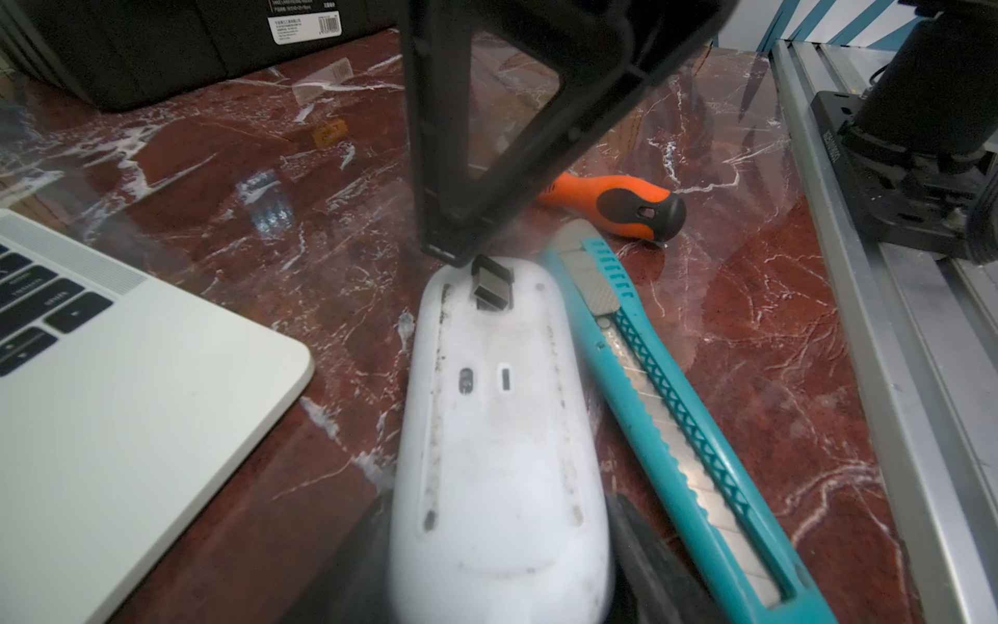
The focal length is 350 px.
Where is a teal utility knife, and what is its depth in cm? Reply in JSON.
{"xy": [753, 570], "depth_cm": 8.8}
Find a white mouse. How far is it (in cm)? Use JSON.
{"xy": [500, 536], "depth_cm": 7.5}
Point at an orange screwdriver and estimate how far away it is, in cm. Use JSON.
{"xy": [621, 204], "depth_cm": 17.2}
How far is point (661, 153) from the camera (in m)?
0.248
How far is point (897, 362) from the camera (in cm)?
13.7
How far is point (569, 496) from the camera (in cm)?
8.1
